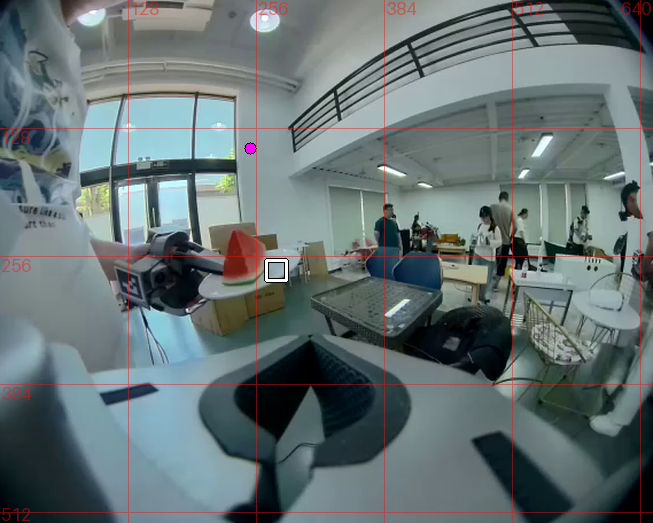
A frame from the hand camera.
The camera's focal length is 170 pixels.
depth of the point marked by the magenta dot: 3.09 m
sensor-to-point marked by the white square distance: 0.23 m
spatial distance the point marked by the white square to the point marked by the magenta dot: 4.04 m
